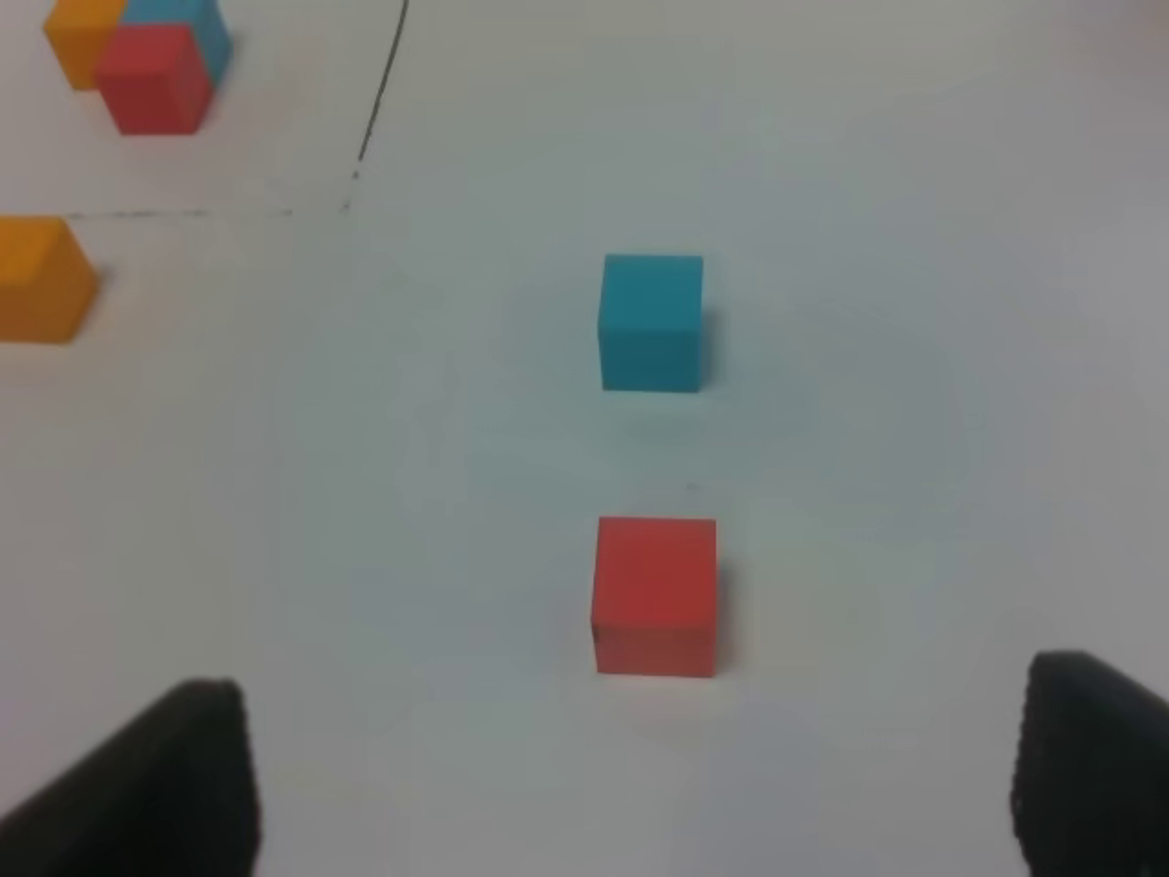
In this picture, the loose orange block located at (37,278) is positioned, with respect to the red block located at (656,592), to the left.
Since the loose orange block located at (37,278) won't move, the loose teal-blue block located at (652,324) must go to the left in the image to meet it.
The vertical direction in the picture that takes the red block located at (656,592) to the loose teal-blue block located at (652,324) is up.
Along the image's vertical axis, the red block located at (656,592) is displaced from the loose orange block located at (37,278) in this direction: down.
